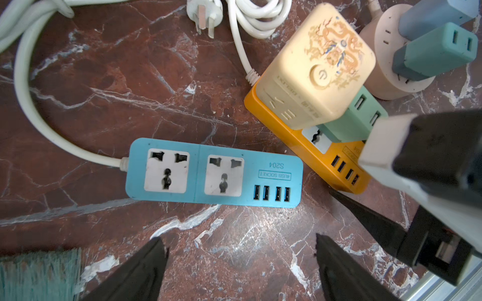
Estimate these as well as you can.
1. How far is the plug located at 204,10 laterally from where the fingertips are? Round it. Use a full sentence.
The left/right gap between the gripper fingers and the plug located at 204,10 measures 3 cm left.
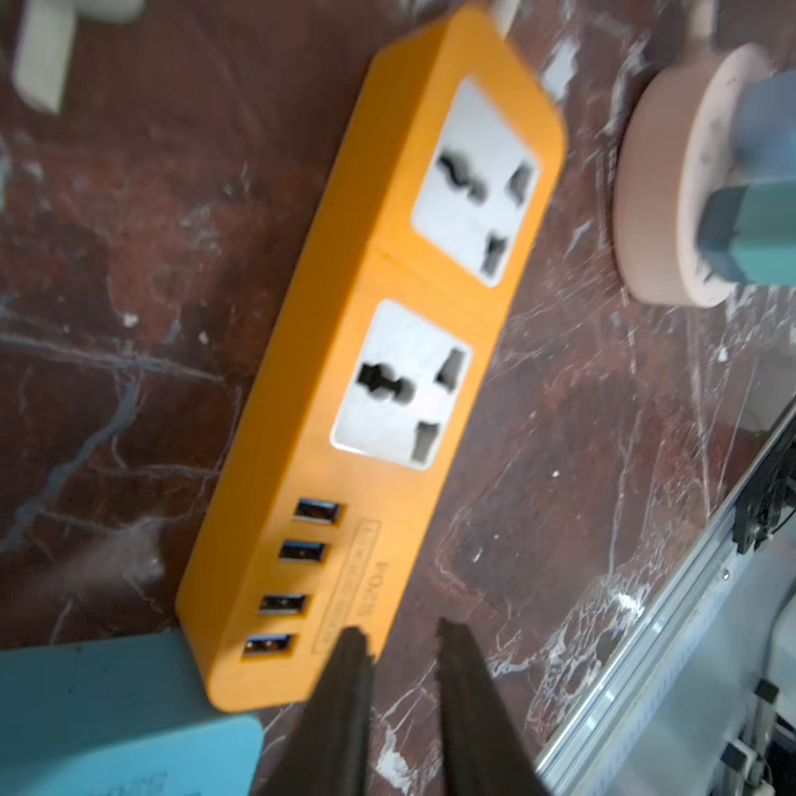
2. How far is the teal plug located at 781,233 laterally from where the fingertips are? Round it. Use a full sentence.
The left/right gap between the gripper fingers and the teal plug located at 781,233 measures 14 cm right.
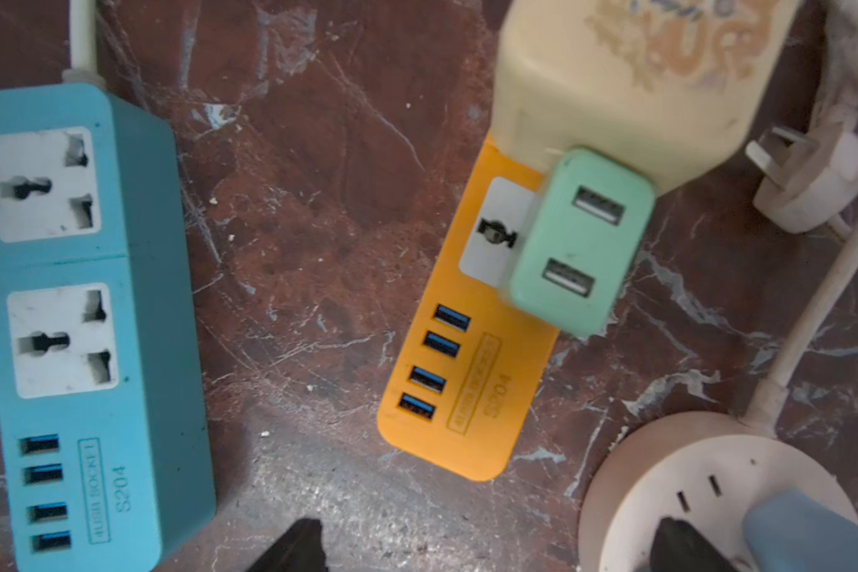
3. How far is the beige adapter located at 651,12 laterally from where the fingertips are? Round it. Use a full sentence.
The left/right gap between the gripper fingers and the beige adapter located at 651,12 measures 3 cm right.
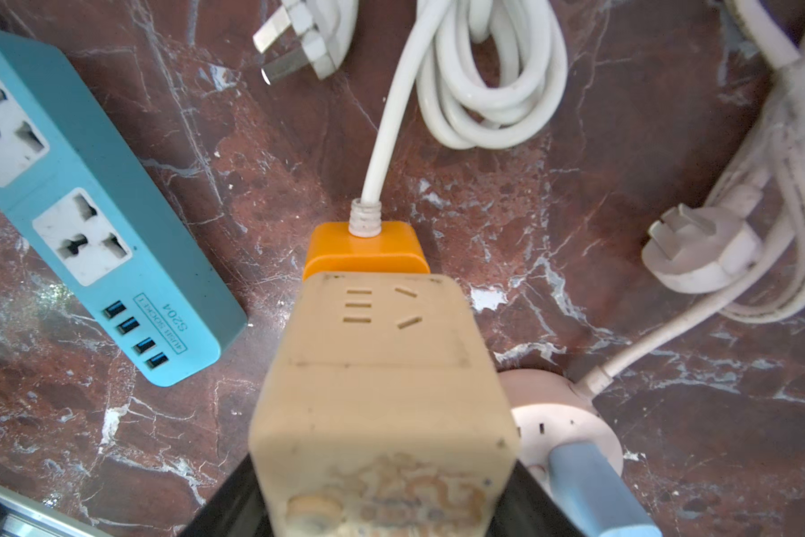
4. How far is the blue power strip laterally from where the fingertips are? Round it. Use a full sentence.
The left/right gap between the gripper fingers and the blue power strip measures 14 cm left.
